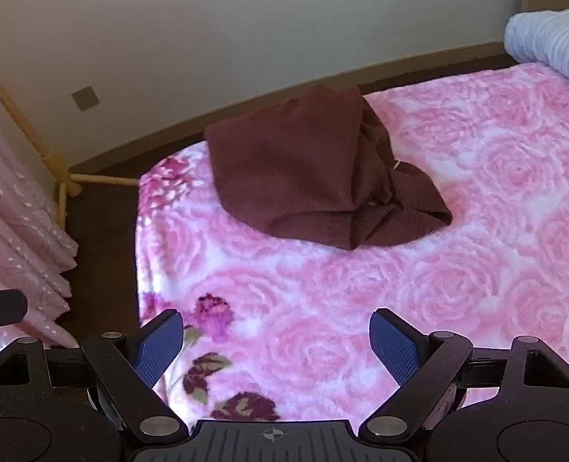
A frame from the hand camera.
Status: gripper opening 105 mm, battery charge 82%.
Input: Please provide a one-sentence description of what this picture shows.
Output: A dark brown folded cloth lies on a pink floral bedspread beside a plain wall, with blue-tipped gripper parts visible along the lower edge.
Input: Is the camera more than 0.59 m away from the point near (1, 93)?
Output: yes
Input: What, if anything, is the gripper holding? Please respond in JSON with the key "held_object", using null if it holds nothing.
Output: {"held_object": null}
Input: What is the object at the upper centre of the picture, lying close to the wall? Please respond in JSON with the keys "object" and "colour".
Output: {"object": "folded cloth or garment", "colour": "dark brown"}
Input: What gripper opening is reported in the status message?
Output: The reported gripper opening is 105 mm.
